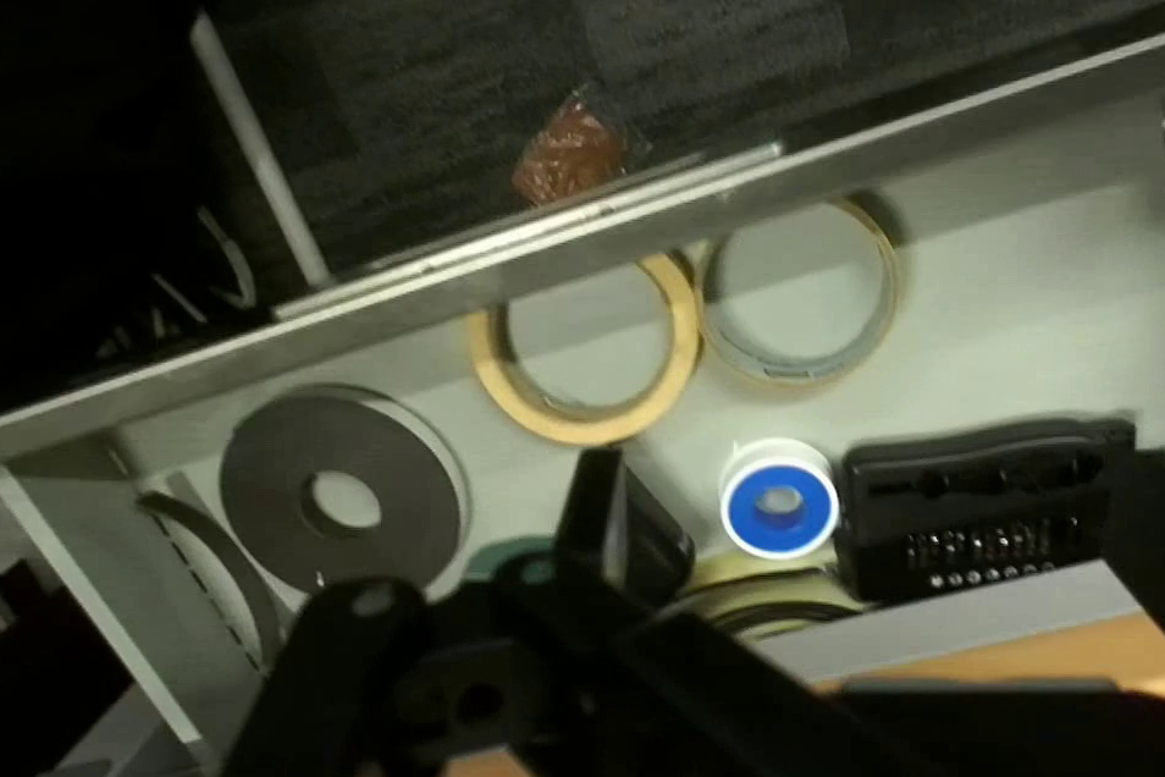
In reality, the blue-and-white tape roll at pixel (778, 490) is 5.3 centimetres wide.
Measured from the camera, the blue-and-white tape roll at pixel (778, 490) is 41.7 centimetres away.
